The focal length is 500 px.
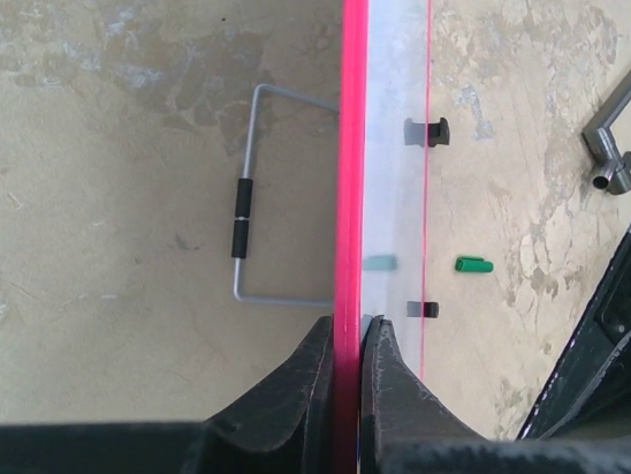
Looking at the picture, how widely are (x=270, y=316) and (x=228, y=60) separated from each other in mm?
182

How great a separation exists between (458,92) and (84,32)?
0.305m

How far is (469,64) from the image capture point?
18.18 inches

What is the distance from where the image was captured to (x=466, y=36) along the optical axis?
0.461 metres

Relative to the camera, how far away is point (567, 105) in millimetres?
529

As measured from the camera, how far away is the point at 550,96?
51.6 centimetres

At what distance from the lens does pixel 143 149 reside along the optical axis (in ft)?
1.082

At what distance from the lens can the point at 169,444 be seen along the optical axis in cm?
3.4

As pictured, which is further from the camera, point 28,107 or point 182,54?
point 182,54

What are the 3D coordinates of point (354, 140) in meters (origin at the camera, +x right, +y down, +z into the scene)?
(0.010, -0.023, 0.117)

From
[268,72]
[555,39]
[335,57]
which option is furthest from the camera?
[555,39]

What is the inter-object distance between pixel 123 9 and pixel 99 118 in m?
0.071

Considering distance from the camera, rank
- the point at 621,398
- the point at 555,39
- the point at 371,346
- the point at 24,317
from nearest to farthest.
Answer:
the point at 371,346
the point at 621,398
the point at 24,317
the point at 555,39

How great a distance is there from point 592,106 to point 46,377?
590 mm

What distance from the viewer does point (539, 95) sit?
0.507 meters

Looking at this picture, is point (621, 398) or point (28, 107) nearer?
point (621, 398)

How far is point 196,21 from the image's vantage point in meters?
0.347

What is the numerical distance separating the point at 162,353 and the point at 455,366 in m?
0.256

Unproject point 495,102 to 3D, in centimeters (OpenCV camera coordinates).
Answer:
(18.0, -13.4, 47.6)

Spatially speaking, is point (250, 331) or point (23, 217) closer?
point (23, 217)

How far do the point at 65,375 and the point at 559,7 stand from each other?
583 millimetres

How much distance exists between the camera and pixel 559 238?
515mm

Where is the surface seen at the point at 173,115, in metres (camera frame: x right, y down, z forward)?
(-0.091, -0.079, 0.339)
